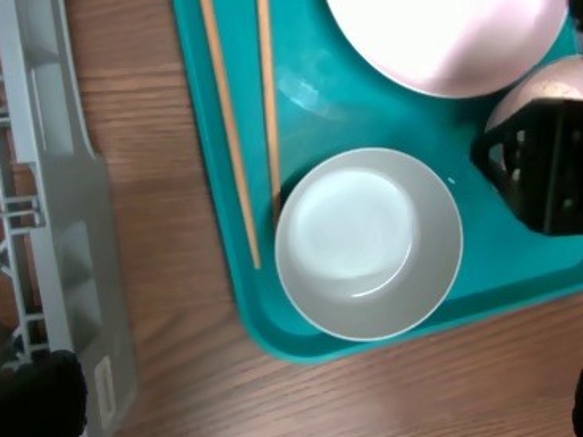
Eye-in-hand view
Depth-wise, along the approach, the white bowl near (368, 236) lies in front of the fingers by 0.243m.
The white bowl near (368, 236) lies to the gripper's right.
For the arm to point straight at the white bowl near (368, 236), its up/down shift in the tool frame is 0.110m down.
